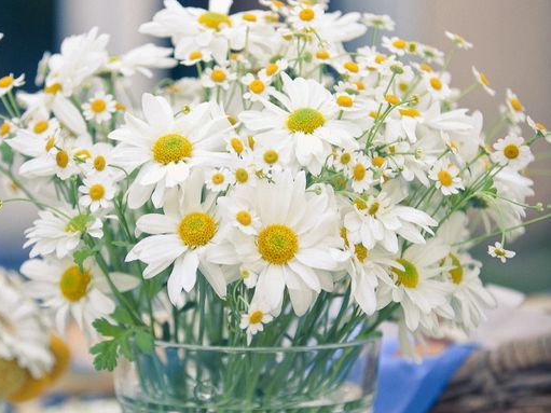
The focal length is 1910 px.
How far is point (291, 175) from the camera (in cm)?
98.8
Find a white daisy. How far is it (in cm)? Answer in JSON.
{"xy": [286, 242], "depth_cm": 98.5}
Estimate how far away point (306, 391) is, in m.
1.069
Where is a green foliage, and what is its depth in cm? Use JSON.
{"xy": [119, 341], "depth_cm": 104.0}
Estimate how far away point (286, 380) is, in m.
1.062
